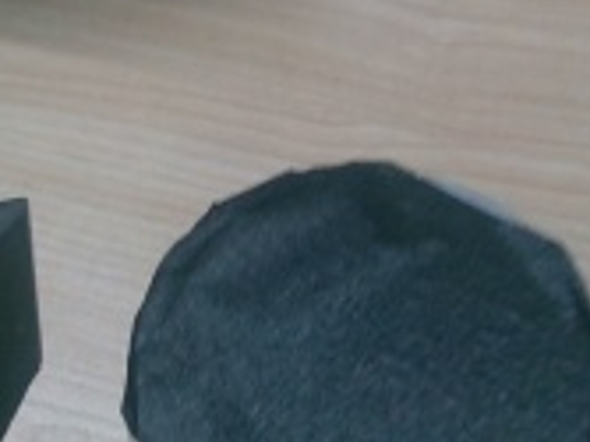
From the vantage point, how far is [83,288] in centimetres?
22.9

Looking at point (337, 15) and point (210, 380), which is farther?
point (337, 15)

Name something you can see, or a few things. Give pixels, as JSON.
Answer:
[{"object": "jar", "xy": [365, 383]}]

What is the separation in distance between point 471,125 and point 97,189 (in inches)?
5.00

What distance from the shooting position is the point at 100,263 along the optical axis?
0.769 feet

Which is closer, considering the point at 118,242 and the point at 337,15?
the point at 118,242

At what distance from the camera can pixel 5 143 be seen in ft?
0.879

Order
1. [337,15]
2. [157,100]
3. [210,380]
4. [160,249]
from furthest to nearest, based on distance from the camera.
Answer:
[337,15] > [157,100] > [160,249] > [210,380]

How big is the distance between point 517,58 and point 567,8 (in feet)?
0.115

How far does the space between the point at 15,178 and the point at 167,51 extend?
0.077 metres

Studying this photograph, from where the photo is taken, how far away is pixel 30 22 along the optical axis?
30.9cm

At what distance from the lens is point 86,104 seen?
0.278 metres

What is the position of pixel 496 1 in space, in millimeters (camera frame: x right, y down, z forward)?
(78, -86, 299)

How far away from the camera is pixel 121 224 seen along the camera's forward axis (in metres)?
0.243

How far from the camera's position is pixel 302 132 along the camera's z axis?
0.861 feet

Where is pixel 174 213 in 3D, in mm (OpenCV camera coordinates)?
(-38, -2, 244)

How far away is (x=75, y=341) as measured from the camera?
218 millimetres

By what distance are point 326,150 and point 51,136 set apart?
9.8cm
